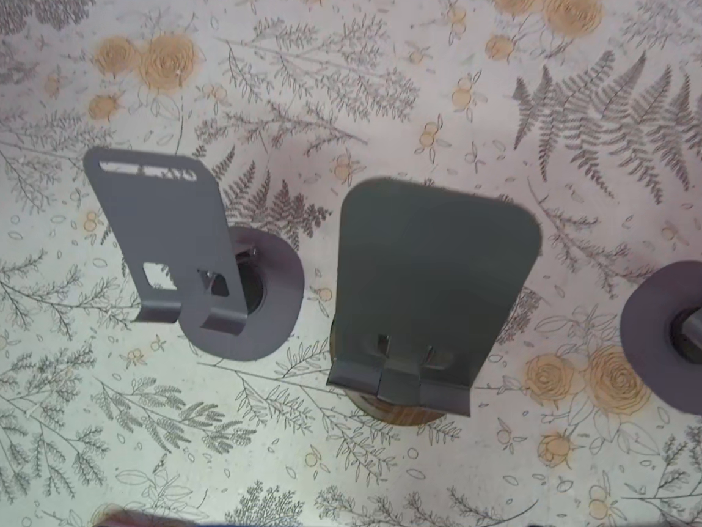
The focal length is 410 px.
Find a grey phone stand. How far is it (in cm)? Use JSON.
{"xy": [234, 269], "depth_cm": 19.5}
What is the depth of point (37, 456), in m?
0.264
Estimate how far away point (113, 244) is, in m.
0.283
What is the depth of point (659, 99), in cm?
27.3
